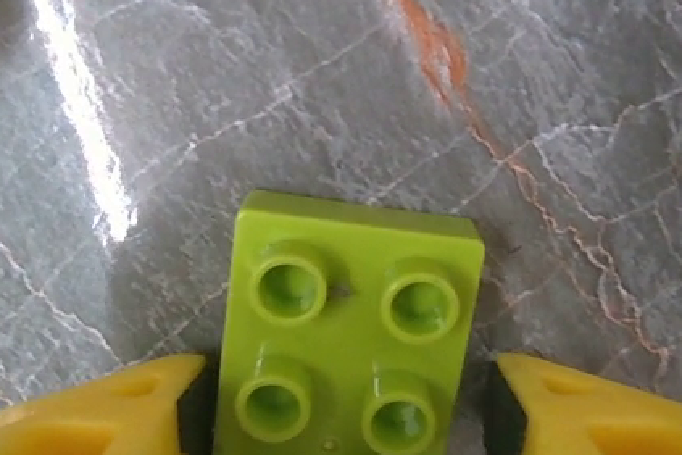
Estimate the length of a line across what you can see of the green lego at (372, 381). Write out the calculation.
Actual span ≈ 3.2 cm
Opposite edges: (221, 361), (457, 393)
Span in pixels = √((457 - 221)² + (393 - 361)²) = 238 px
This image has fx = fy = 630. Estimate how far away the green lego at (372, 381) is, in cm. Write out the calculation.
Depth = focal length × actual span / span in pixels = 630 × 3.2 / 238 = 8.5 cm
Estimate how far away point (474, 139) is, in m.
0.086
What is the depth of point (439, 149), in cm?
8.6
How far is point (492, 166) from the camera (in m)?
0.086
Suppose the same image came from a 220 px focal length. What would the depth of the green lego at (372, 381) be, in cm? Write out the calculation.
Depth = focal length × actual span / span in pixels = 220 × 3.2 / 238 = 3.0 cm
